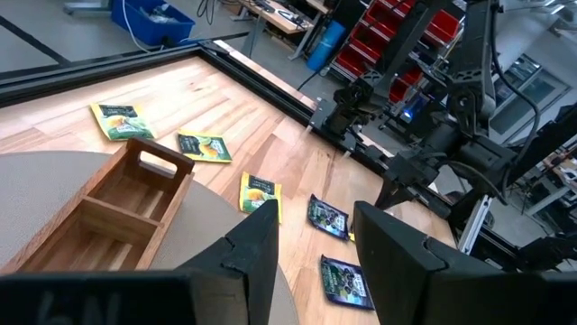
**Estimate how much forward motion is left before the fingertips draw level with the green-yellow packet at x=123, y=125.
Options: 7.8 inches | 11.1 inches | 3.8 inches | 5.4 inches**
11.1 inches

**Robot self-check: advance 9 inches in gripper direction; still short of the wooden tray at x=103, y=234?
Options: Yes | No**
No

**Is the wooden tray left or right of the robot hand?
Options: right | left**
left

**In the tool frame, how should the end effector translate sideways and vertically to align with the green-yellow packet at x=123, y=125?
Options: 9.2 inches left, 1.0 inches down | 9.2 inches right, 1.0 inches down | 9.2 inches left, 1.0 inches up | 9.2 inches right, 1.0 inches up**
9.2 inches left, 1.0 inches down

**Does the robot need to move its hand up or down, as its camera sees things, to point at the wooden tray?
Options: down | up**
down

